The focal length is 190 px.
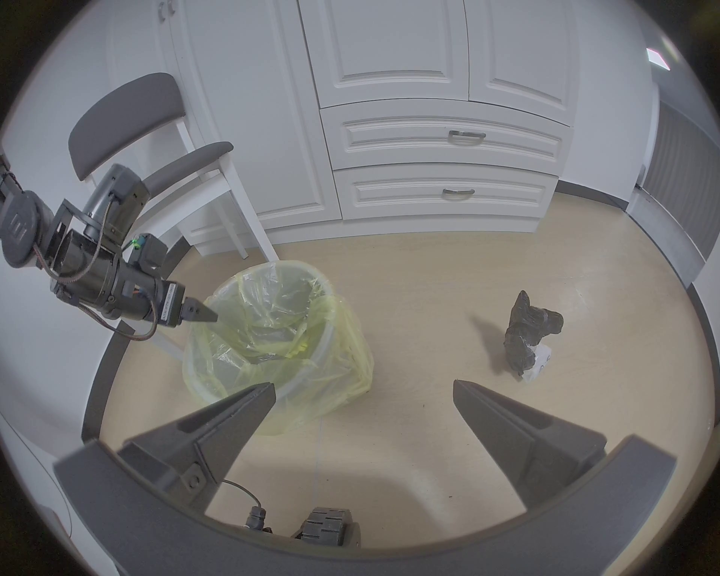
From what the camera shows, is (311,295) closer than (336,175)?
Yes

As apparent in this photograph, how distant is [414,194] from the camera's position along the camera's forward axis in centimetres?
58.6

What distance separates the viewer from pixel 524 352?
0.935 feet

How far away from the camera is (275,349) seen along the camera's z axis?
313 millimetres

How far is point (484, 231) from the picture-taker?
0.67 meters

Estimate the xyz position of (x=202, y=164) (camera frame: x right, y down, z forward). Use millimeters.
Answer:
(-268, -211, 238)

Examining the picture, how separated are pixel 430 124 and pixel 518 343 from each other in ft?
1.86

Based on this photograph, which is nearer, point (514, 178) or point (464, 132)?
point (464, 132)

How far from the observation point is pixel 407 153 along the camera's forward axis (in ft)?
1.58

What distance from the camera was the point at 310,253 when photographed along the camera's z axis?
0.71 m

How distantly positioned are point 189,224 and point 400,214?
3.008ft

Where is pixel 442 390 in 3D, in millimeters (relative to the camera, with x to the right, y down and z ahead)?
(172, 211, 357)

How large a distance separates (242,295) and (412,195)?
1.860 feet

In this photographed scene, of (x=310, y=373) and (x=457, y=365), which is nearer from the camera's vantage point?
(x=310, y=373)

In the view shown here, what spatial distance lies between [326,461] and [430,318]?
39.6 centimetres

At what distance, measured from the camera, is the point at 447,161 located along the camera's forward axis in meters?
0.48

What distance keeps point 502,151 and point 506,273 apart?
14.89 inches

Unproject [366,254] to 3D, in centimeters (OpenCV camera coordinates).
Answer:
(2.4, -11.6, 66.3)

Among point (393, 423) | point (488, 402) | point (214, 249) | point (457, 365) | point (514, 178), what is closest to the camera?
point (488, 402)

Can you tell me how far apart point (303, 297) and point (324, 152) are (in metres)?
0.46

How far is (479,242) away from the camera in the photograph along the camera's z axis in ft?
2.09

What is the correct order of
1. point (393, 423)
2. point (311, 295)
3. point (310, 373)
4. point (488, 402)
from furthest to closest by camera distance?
point (393, 423), point (311, 295), point (310, 373), point (488, 402)

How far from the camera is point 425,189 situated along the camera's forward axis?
56.8 cm
